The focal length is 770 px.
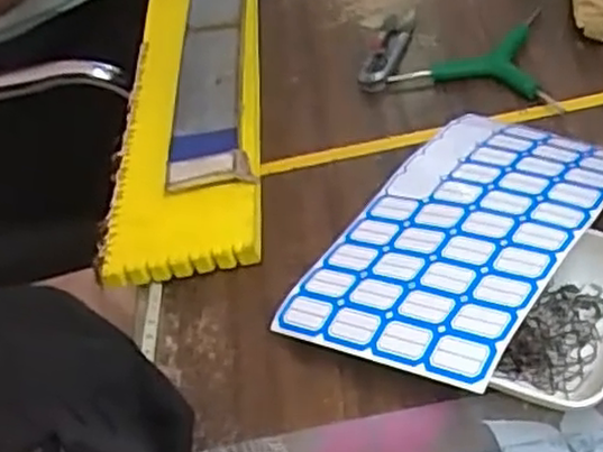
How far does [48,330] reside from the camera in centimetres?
31.0

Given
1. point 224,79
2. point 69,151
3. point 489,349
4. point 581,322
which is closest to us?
point 489,349

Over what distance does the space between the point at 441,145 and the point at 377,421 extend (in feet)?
0.59

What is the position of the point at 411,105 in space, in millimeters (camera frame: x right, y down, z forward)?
(73, -78, 507)

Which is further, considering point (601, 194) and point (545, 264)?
point (601, 194)

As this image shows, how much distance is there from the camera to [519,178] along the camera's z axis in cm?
39.8

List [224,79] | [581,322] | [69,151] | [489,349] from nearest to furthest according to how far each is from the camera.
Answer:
[489,349], [581,322], [224,79], [69,151]

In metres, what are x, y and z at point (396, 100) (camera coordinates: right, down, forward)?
(0.065, -0.083, 0.516)

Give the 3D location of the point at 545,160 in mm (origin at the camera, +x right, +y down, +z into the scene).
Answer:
(133, -36, 409)

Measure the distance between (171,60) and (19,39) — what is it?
337 mm

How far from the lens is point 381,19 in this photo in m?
0.60

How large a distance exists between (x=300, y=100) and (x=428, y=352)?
0.27 metres

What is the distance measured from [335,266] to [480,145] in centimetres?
11.8

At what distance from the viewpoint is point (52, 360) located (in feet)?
0.99

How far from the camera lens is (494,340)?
0.31 meters

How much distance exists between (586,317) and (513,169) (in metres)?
0.10

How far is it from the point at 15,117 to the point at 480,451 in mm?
718

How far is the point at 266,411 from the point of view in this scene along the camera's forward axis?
0.36 m

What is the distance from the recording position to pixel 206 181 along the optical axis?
464mm

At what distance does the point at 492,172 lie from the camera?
0.41 m

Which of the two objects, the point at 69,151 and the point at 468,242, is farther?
the point at 69,151

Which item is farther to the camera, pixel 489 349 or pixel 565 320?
pixel 565 320

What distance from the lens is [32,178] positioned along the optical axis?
937 mm
